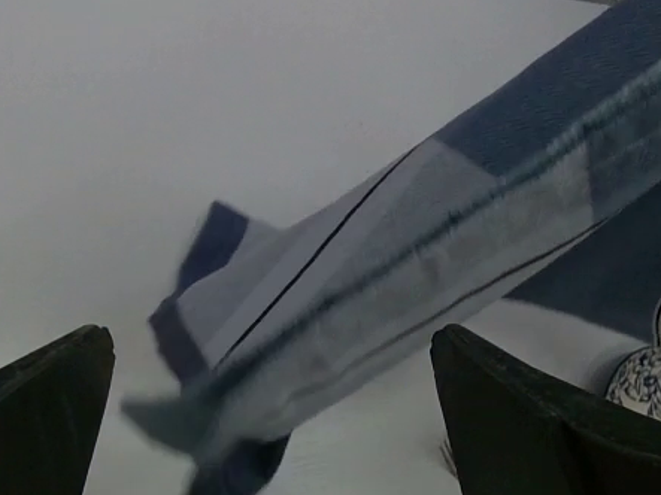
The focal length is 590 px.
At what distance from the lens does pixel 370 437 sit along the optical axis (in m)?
0.474

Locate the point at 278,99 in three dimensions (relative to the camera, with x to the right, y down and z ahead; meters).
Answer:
(-0.048, -0.136, 0.538)

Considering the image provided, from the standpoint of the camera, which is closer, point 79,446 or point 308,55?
point 79,446

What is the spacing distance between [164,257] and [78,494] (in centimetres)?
33.3

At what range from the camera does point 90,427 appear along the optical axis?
130mm

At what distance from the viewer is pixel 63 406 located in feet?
0.376

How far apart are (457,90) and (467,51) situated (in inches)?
2.34

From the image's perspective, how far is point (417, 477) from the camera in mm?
481

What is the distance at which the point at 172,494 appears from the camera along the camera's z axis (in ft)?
1.306

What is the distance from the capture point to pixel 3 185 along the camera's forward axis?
41.2 centimetres

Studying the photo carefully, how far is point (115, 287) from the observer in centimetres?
42.2

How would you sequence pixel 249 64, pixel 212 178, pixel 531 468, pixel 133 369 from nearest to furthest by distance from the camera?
pixel 531 468
pixel 133 369
pixel 212 178
pixel 249 64

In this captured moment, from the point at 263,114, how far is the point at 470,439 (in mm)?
442

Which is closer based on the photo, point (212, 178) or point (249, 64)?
point (212, 178)

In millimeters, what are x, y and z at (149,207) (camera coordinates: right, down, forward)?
(-142, -31, 452)

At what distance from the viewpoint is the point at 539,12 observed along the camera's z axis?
2.463ft

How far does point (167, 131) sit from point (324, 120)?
0.490 ft

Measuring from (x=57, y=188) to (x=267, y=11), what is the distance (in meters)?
0.274

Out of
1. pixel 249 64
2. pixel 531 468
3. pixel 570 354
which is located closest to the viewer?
pixel 531 468

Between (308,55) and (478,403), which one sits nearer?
(478,403)

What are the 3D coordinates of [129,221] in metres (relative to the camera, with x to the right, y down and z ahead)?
(-0.155, -0.020, 0.442)

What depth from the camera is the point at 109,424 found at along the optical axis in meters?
0.394

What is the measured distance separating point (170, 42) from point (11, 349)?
0.953 feet
